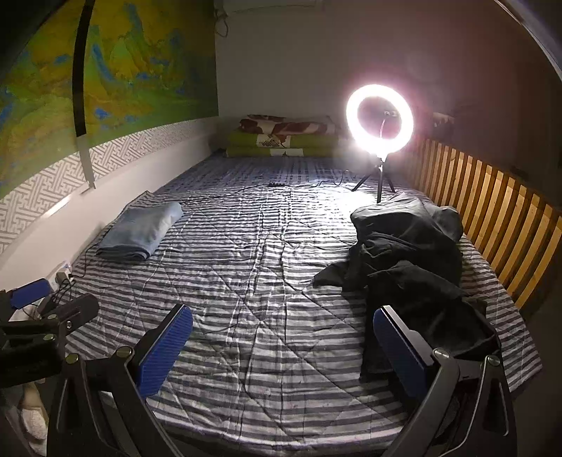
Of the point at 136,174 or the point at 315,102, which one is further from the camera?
the point at 315,102

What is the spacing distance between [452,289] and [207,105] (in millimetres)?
1907

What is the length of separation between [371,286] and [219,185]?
898 millimetres

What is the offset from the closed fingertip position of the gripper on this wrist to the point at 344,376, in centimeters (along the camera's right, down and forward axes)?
(9.3, 16.7, 14.4)

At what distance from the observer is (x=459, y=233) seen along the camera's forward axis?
0.40m

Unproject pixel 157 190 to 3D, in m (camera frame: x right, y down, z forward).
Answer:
(-0.715, -0.302, 1.070)

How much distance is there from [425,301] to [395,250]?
12.2 cm

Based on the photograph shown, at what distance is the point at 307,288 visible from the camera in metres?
0.44

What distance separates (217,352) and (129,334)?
0.20 metres

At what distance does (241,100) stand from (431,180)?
66.25 inches

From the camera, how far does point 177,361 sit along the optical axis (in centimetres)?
29.7

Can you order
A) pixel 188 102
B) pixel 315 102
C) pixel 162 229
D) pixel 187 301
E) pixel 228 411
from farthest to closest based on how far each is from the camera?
pixel 315 102, pixel 188 102, pixel 162 229, pixel 187 301, pixel 228 411

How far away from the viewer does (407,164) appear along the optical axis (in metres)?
1.01

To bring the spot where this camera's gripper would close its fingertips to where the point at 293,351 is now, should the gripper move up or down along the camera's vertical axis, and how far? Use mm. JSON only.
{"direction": "down", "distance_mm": 140}

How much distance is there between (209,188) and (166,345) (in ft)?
3.19

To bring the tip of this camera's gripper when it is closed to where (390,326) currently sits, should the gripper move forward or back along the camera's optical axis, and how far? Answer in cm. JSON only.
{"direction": "back", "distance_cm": 4.2}

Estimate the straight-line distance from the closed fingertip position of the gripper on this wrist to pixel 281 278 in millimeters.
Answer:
337

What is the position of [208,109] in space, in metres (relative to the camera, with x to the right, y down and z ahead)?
(-0.611, -1.112, 1.479)

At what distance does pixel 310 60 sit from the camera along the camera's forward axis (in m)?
1.36

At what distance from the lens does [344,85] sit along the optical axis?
4.836 ft

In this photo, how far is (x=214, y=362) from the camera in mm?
304

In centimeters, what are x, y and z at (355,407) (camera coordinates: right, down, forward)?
(10.4, 23.4, 22.6)

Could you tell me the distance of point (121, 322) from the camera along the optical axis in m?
0.35

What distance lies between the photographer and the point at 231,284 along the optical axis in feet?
1.49

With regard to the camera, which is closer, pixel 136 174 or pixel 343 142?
pixel 136 174

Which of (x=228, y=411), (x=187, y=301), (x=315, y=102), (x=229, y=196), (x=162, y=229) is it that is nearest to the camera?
(x=228, y=411)

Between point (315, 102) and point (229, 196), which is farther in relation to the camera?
point (315, 102)
